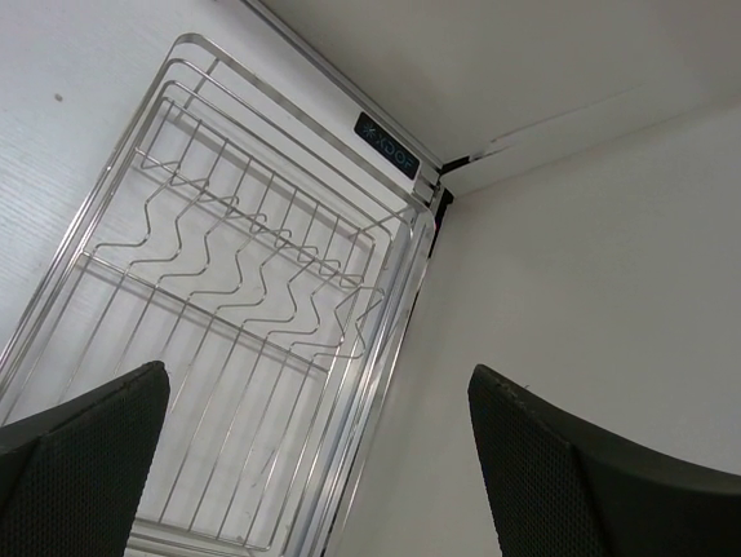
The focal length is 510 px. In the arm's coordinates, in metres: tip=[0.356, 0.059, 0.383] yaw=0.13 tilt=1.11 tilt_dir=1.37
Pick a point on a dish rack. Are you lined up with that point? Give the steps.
Dish rack: pixel (236, 350)
Going straight down, the gripper lands at: (106, 373)
Offset right in the picture ≈ 0.124 m
Offset up in the picture ≈ 0.026 m
Picture right, in the arm's axes = (cos(yaw), sin(yaw)) = (cos(0.13), sin(0.13)) = (0.992, 0.130)
Picture up, in the arm's axes = (-sin(yaw), cos(yaw)) = (-0.130, 0.992)
Move = offset right × picture right + offset up × picture up = 0.124 × (0.992, 0.130) + 0.026 × (-0.130, 0.992) = (0.120, 0.042) m
New position = tip + move = (0.356, 0.059) + (0.120, 0.042) = (0.476, 0.101) m
Length of the move = √(0.120² + 0.042²) = 0.127 m
Lined up (within 0.02 m)? 0.127 ≥ 0.02, so no
